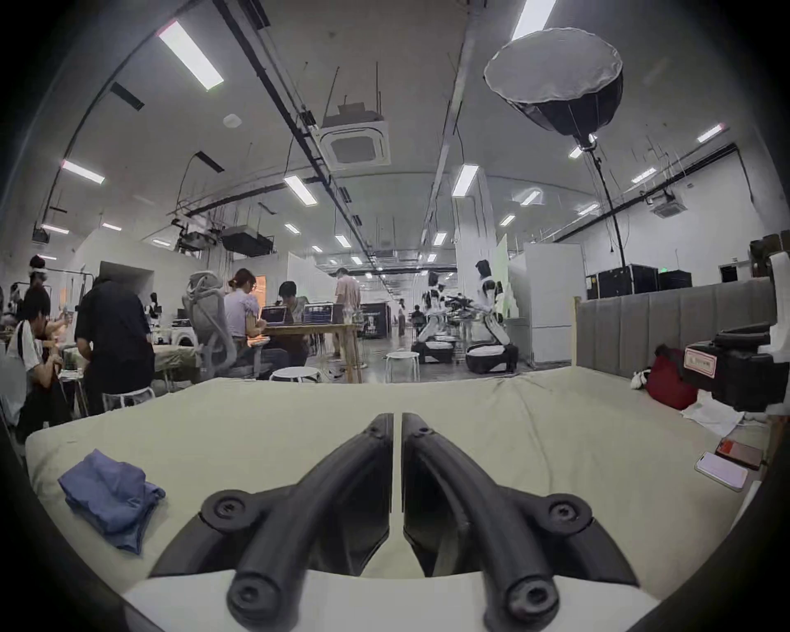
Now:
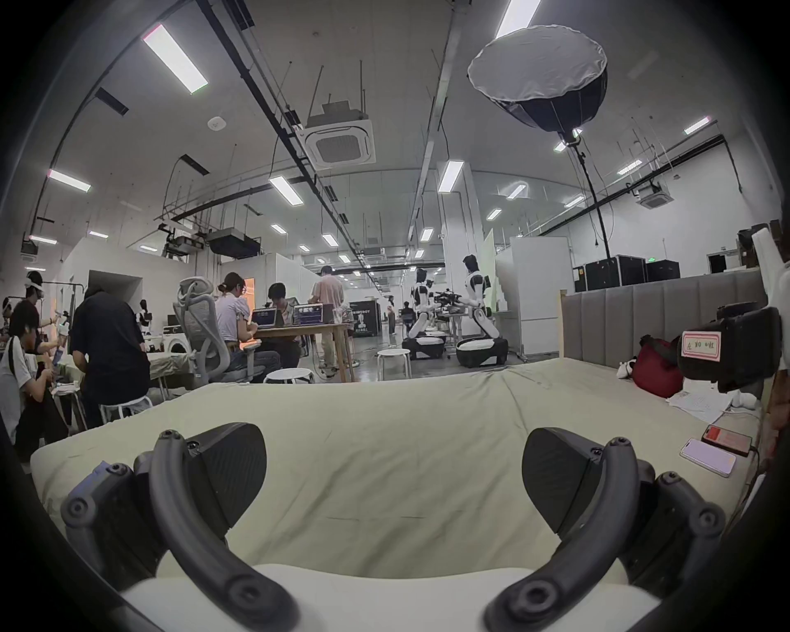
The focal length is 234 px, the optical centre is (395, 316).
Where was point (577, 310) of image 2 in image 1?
[591, 318]
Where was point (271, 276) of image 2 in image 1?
[282, 274]
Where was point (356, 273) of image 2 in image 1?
[367, 275]
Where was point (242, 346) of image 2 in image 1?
[250, 342]
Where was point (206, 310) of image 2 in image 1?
[214, 305]
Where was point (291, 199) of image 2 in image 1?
[306, 199]
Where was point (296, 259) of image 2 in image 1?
[309, 259]
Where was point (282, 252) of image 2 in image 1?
[294, 251]
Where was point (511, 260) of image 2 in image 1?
[524, 266]
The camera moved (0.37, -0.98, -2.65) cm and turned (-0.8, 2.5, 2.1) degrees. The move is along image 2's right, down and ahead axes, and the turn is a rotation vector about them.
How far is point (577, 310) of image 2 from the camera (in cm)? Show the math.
Same point in image 1: (591, 318)
Lens distortion: too large to triangulate
Depth ≈ 96.0 cm
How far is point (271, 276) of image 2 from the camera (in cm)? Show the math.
Same point in image 1: (282, 274)
Lens distortion: too large to triangulate
Depth ≈ 625.5 cm
